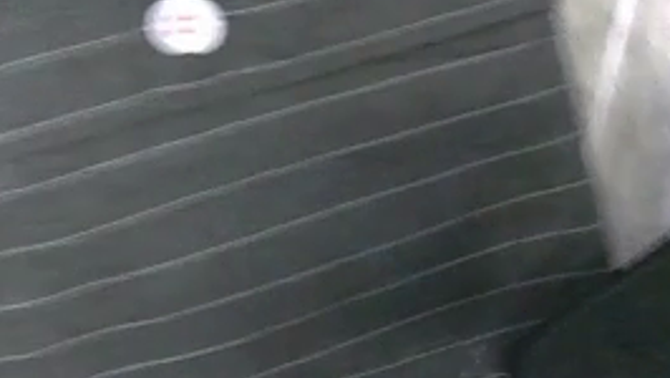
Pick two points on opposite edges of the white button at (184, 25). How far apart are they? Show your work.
Physical span ~ 1.9 cm
Endpoints: (144, 25), (225, 25)
Span in pixels = 225 - 144 = 81 px
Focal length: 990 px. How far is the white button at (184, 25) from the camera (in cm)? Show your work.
Distance = focal length * physical span / span in pixels = 990 * 1.9 / 81 = 23.2 cm
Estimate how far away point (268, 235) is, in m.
0.238
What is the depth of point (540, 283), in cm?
26.9
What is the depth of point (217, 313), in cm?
23.7
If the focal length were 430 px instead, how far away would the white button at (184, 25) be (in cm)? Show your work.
Distance = focal length * physical span / span in pixels = 430 * 1.9 / 81 = 10.1 cm
